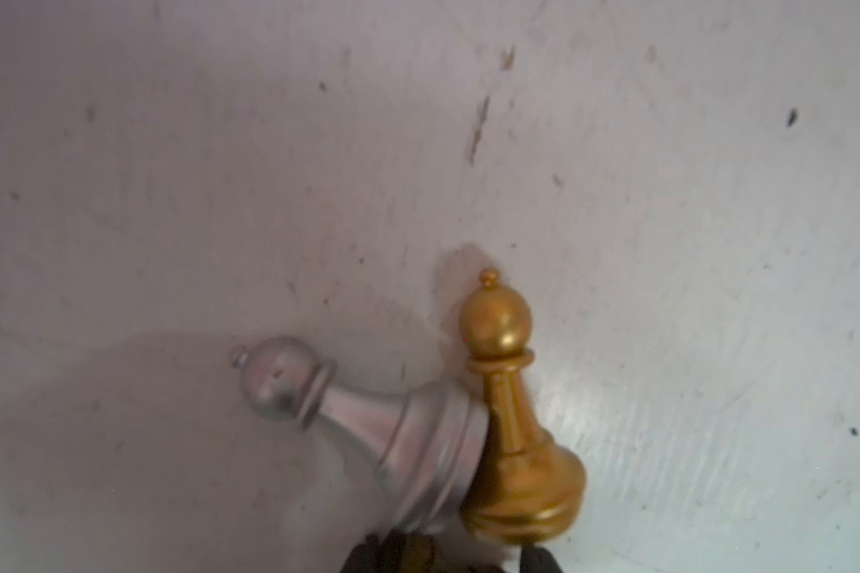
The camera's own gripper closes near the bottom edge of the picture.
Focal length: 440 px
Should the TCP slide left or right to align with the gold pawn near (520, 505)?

Right.

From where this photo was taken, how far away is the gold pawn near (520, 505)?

0.080 m.

